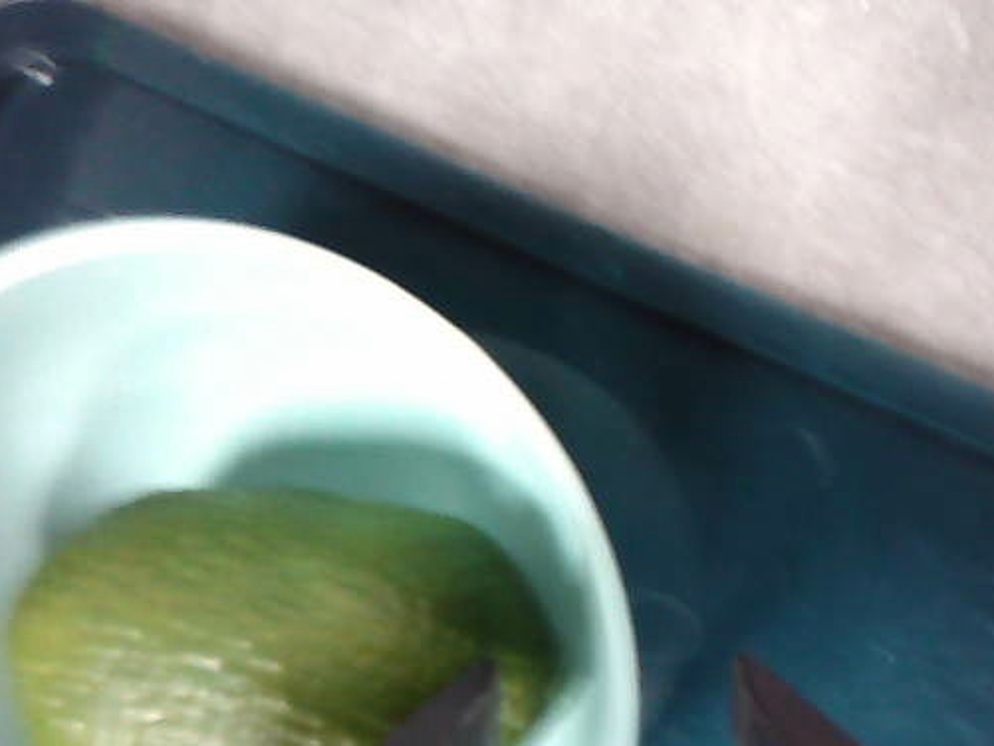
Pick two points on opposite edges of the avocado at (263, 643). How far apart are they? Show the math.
Physical size ≈ 6.9 cm
Edge pixels: (23, 725), (509, 560)
Size in the image = √((509 - 23)² + (725 - 560)²) = 513 px
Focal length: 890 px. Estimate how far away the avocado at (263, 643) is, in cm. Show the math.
Distance from the camera = focal length · physical size / size in the image = 890 · 6.9 / 513 = 12.0 cm
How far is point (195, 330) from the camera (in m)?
0.142
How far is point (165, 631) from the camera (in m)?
0.116
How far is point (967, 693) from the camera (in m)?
0.155
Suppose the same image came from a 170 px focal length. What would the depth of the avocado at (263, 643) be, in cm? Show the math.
Distance from the camera = focal length · physical size / size in the image = 170 · 6.9 / 513 = 2.3 cm
